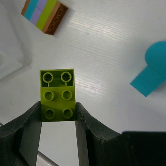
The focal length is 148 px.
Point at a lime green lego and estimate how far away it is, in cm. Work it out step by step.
Pixel: (56, 93)
Opposite edges: (57, 69), (58, 121)
Size in the image = √((58 − 57)² + (121 − 69)²) = 52 px
Actual size ≈ 4.6 cm
Distance from the camera = focal length × actual size / size in the image = 148 × 4.6 / 52 = 13.1 cm
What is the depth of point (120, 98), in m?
0.270
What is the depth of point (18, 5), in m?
0.346
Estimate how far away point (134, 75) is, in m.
0.252
